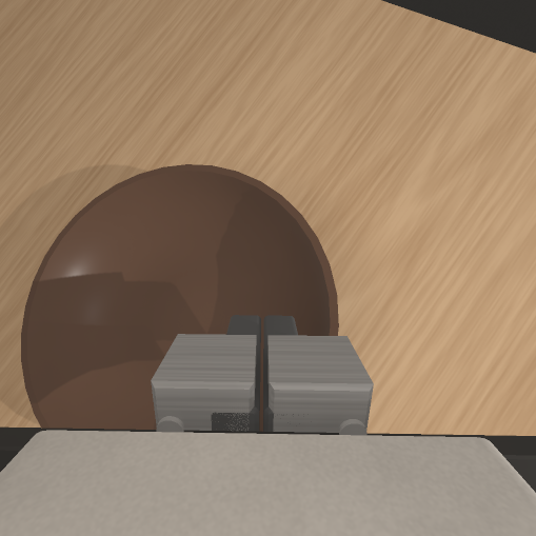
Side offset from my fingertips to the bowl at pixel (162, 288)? 5.0 cm left.
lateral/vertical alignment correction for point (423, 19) 8.5 cm right, 13.7 cm up.
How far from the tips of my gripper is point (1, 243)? 17.7 cm.
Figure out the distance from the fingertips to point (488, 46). 18.6 cm.
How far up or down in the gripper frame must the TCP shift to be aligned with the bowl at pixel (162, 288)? 0.5 cm up.
